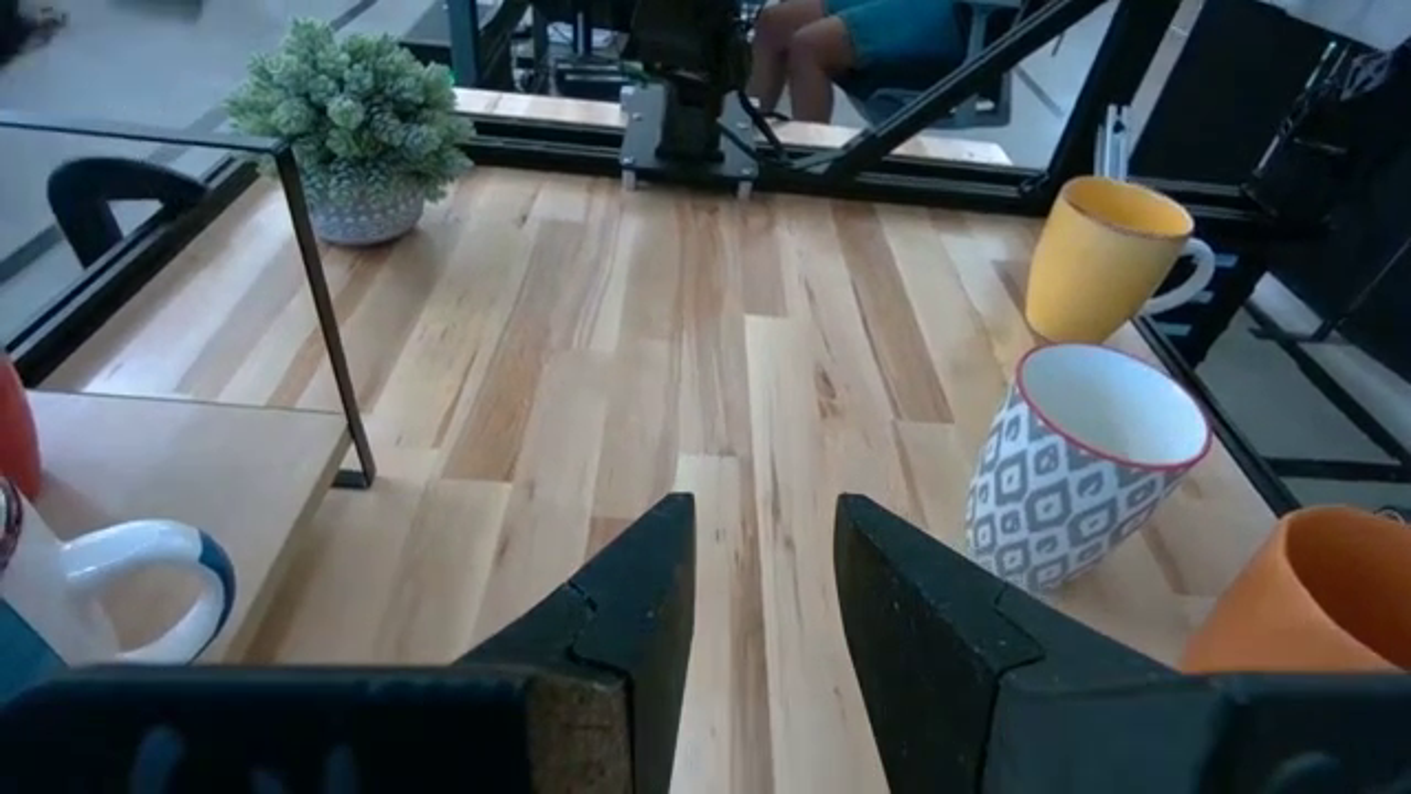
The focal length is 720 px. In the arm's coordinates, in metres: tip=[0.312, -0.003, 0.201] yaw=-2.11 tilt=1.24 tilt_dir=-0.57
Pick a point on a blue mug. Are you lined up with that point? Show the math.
Blue mug: at (56, 574)
Going straight down, the gripper lands: below the image
Error right in the image ~ -0.167 m
Error up in the image ~ 0.036 m
Image right, in the arm's axes = (cos(yaw), sin(yaw)) = (cos(-2.11), sin(-2.11)) = (-0.513, -0.858)
Image up, in the arm's axes = (-sin(yaw), cos(yaw)) = (0.858, -0.513)
Move = error right * image right + error up * image up = -0.167 * (-0.513, -0.858) + 0.036 * (0.858, -0.513) = (0.117, 0.125) m
New position = tip + move = (0.312, -0.003) + (0.117, 0.125) = (0.429, 0.122) m
Length of the move = sqrt(0.117**2 + 0.125**2) = 0.171 m
Lined up (within 0.02 m)? 0.171 >= 0.02, so no
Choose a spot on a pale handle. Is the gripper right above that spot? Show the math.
Pale handle: at (139, 543)
Going straight down, the gripper lands: below the image
Error right in the image ~ -0.159 m
Error up in the image ~ 0.051 m
Image right, in the arm's axes = (cos(yaw), sin(yaw)) = (cos(-2.11), sin(-2.11)) = (-0.513, -0.858)
Image up, in the arm's axes = (-sin(yaw), cos(yaw)) = (0.858, -0.513)
Move = error right * image right + error up * image up = -0.159 * (-0.513, -0.858) + 0.051 * (0.858, -0.513) = (0.125, 0.110) m
New position = tip + move = (0.312, -0.003) + (0.125, 0.110) = (0.437, 0.107) m
Length of the move = sqrt(0.125**2 + 0.110**2) = 0.167 m
Lined up (within 0.02 m)? 0.167 >= 0.02, so no
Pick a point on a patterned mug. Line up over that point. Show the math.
Patterned mug: at (1114, 411)
Going straight down, the gripper lands: below the image
Error right in the image ~ 0.200 m
Error up in the image ~ 0.196 m
Image right, in the arm's axes = (cos(yaw), sin(yaw)) = (cos(-2.11), sin(-2.11)) = (-0.513, -0.858)
Image up, in the arm's axes = (-sin(yaw), cos(yaw)) = (0.858, -0.513)
Move = error right * image right + error up * image up = 0.200 * (-0.513, -0.858) + 0.196 * (0.858, -0.513) = (0.066, -0.272) m
New position = tip + move = (0.312, -0.003) + (0.066, -0.272) = (0.378, -0.275) m
Length of the move = sqrt(0.066**2 + (-0.272)**2) = 0.280 m
Already lined up (within 0.02 m)? 0.280 >= 0.02, so no
